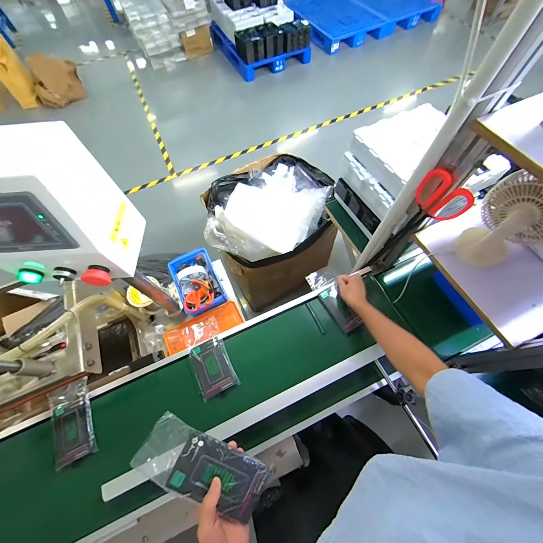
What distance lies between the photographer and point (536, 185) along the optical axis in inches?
16.73

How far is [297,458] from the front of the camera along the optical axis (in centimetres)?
61.6

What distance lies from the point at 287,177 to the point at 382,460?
1124mm

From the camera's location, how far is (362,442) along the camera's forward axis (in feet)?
1.799

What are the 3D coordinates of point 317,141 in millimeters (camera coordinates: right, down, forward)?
(427, -1207, 2289)

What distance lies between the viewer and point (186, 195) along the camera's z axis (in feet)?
6.204

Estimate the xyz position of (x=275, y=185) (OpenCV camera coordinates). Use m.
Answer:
(0.020, -0.418, 1.196)

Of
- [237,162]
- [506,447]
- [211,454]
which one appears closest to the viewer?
[506,447]

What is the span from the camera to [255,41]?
6.924ft

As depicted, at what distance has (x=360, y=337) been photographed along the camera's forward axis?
717 millimetres

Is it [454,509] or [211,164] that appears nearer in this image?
[454,509]

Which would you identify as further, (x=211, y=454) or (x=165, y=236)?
(x=165, y=236)

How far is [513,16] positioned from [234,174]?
1079mm

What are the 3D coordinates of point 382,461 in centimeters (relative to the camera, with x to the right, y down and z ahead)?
(16.3, 27.9, 36.2)

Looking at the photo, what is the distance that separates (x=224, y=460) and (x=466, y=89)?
64.3cm

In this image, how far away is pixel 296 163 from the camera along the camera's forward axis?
4.053 feet

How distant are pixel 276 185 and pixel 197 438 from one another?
1071 mm

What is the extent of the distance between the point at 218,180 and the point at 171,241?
0.882 meters

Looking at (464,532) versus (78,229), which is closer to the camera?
(464,532)

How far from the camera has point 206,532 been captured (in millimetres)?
325

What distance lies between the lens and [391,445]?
1.067 m

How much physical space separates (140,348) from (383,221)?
777mm

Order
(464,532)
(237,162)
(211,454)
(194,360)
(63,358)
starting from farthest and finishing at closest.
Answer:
(237,162), (194,360), (63,358), (211,454), (464,532)
